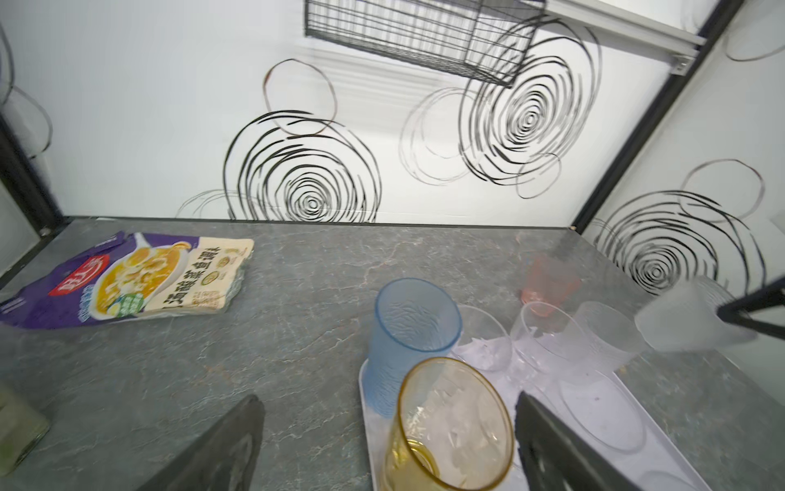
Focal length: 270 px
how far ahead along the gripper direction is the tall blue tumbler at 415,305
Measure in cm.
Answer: 17.3
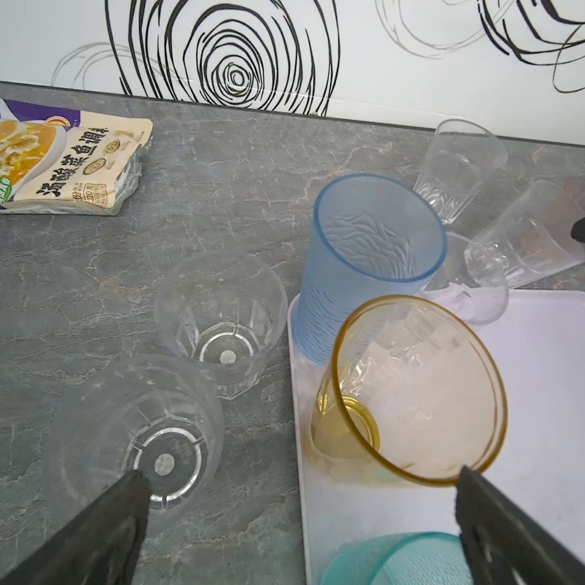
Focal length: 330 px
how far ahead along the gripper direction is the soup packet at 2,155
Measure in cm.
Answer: 29.4
